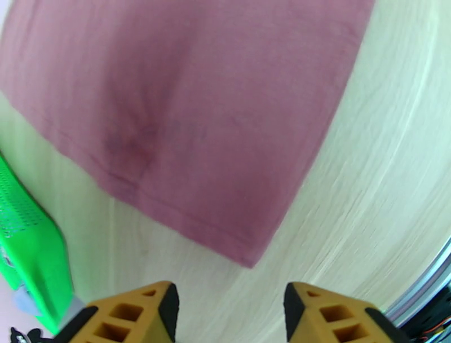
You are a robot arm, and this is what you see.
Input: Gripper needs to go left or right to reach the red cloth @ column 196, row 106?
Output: Left for the red cloth @ column 196, row 106.
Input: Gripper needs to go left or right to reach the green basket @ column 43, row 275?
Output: Left for the green basket @ column 43, row 275.
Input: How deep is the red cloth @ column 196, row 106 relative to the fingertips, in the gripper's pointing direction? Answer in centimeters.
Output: About 8.8 centimeters.
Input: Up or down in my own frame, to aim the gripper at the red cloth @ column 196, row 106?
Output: For pointing at the red cloth @ column 196, row 106, the required vertical shift in the gripper frame is up.
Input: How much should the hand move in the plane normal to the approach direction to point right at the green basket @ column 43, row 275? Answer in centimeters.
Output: It's 22.5 centimeters left and 10.9 centimeters down in the gripper's frame.
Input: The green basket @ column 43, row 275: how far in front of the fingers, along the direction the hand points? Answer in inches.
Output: 2.3 inches ahead.
